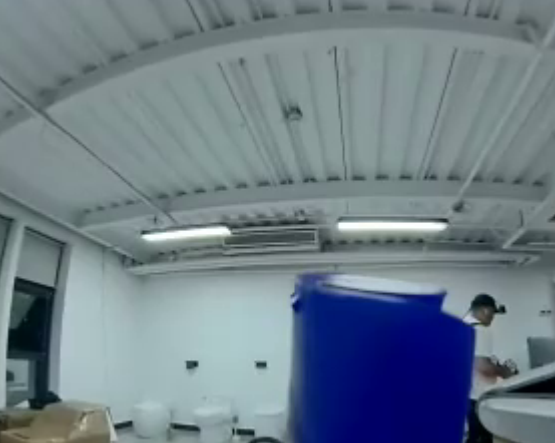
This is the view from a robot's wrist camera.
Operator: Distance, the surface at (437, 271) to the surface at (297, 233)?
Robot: I get 2.10m.
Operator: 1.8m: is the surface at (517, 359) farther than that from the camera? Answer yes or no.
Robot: yes
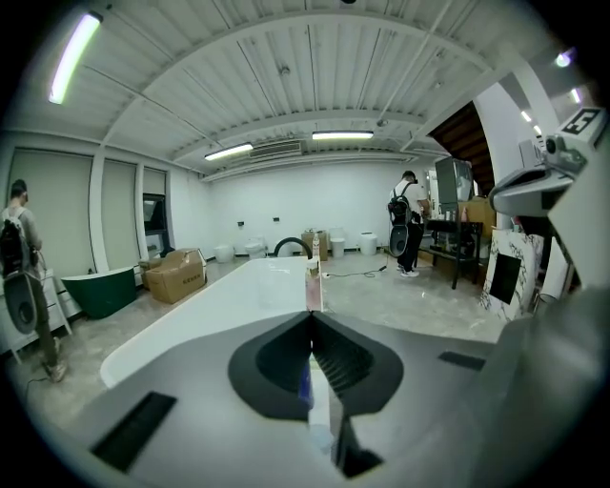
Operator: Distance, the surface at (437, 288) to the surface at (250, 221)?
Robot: I get 4.36m.
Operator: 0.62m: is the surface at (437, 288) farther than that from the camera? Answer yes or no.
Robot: yes
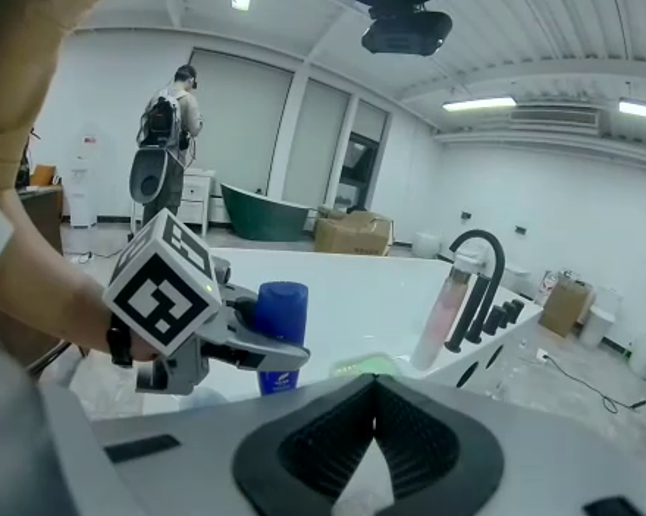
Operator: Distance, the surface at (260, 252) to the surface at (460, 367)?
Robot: I get 0.82m.
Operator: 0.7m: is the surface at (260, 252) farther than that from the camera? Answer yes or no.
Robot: yes
